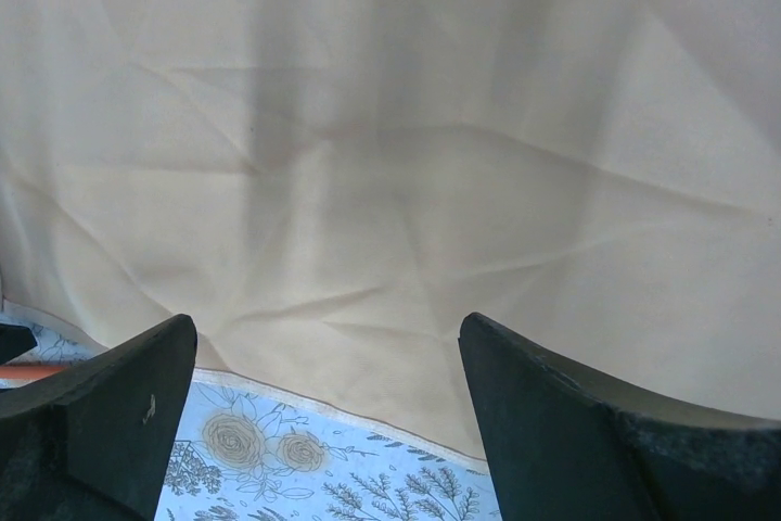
- how much left or right till im lined up with the cloth at [320, 173]
- left 0.4 cm
- Camera distance of the cloth at [320, 173]?
- 21.3 cm
